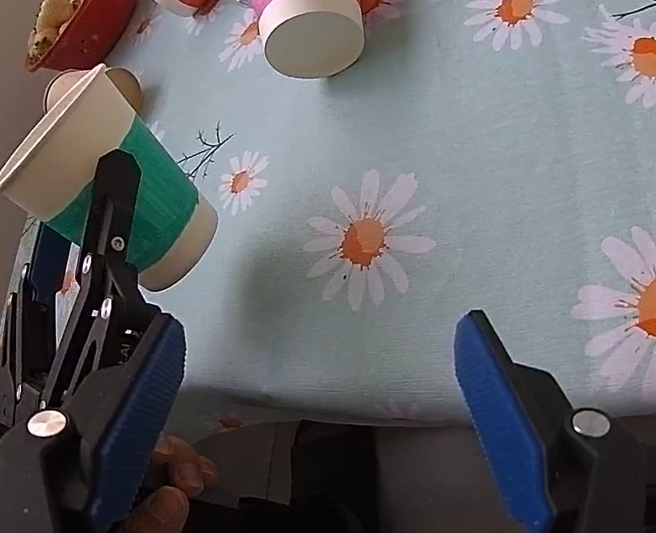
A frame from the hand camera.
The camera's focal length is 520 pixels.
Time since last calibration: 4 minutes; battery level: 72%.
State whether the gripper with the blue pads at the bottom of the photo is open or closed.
Open
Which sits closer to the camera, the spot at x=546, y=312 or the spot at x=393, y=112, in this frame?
That's the spot at x=546, y=312.
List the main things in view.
Paper cups, a flowery tablecloth, a red bowl, gripper jaws, a person's hand
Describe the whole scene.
A table is covered with a pale blue-green cloth printed with white and orange flowers. A white cup with a green band is tilted at the left near a black gripper, with more cups and a red bowl towards the top. Part of a person's hand shows below the table edge.
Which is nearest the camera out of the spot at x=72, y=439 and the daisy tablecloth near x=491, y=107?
The closer one is the spot at x=72, y=439.
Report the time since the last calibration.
The last calibration was 4 minutes ago.
